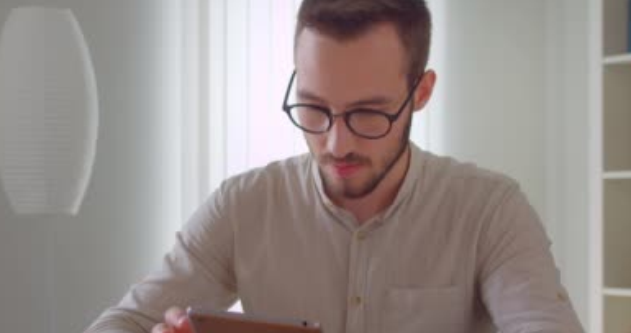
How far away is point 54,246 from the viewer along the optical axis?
3526 millimetres

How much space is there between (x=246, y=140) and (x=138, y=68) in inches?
17.7

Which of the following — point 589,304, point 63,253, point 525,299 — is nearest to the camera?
point 525,299

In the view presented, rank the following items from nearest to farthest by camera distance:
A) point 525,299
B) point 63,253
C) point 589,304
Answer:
point 525,299
point 63,253
point 589,304

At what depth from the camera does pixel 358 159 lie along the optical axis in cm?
176

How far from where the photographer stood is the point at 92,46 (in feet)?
11.8

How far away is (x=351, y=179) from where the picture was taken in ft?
5.87

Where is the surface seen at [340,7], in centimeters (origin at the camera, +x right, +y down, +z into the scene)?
(4, -25, 173)

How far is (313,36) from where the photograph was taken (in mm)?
1745

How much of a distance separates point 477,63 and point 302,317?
2.72 meters

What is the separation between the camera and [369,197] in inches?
74.8

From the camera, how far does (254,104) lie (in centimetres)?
385

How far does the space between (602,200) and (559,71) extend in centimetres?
103

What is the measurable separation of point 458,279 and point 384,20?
1.49ft

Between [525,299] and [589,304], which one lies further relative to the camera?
[589,304]

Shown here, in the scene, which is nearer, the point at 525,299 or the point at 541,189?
the point at 525,299

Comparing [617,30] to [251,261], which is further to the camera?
[617,30]

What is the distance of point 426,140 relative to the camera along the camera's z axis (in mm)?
4261

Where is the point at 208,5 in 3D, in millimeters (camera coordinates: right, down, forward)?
(-366, -553, 3799)

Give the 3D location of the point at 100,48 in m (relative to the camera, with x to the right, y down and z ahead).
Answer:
(-0.70, -0.39, 3.62)

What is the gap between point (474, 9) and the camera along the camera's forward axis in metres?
4.45

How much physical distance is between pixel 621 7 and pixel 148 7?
5.22 ft

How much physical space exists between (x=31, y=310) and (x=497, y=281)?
2106 mm
